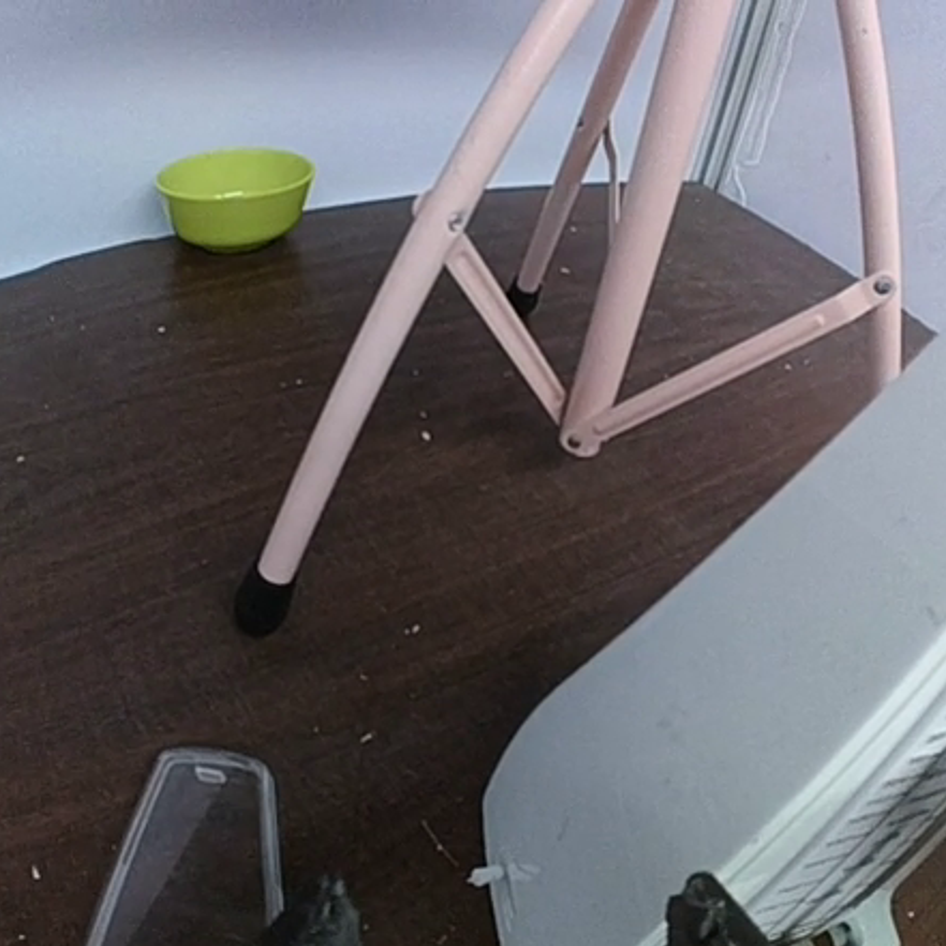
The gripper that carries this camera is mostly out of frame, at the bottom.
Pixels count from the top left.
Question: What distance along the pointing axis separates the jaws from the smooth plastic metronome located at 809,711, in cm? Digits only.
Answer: 0.9

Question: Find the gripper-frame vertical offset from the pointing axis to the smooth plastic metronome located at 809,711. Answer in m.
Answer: up 0.029

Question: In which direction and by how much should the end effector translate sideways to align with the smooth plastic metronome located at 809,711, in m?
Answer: right 0.040

